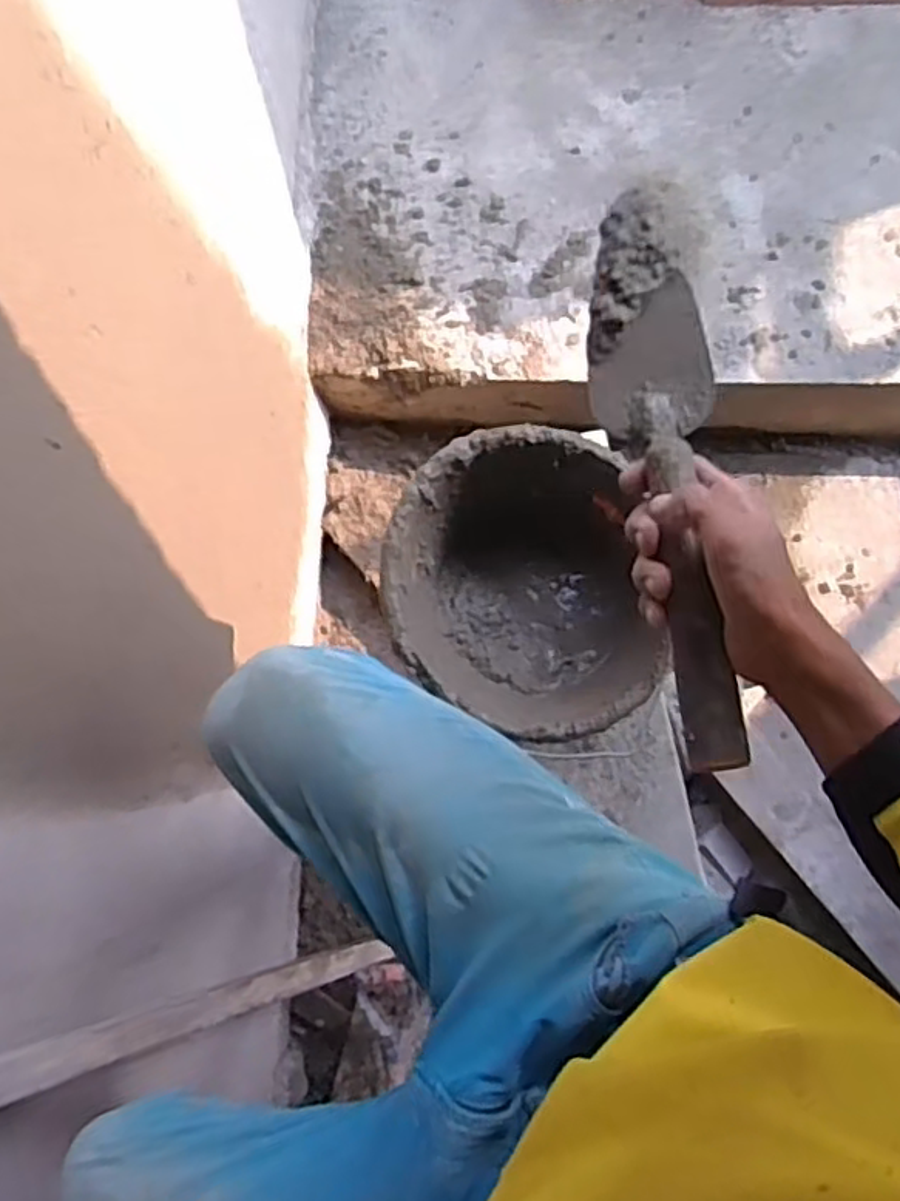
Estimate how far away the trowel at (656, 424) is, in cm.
52.3
